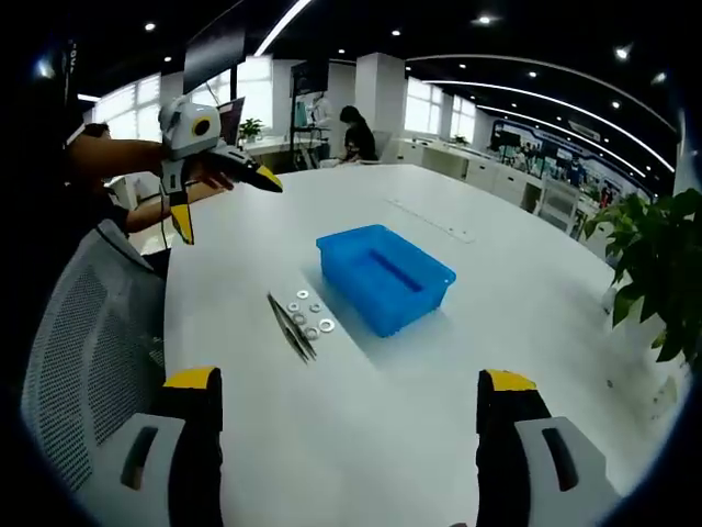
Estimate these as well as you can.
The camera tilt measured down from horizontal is 35°.
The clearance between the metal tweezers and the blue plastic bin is 2.6 inches.
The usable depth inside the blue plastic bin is 2.0 inches.
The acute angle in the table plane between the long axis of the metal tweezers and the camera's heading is 40°.
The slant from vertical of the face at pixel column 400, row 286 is 89°.
